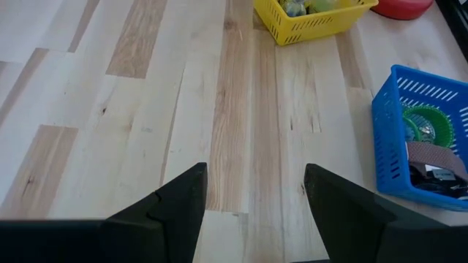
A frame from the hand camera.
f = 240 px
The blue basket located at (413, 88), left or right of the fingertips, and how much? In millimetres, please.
right 211 millimetres
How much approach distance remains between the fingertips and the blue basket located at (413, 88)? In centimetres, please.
19.7 centimetres
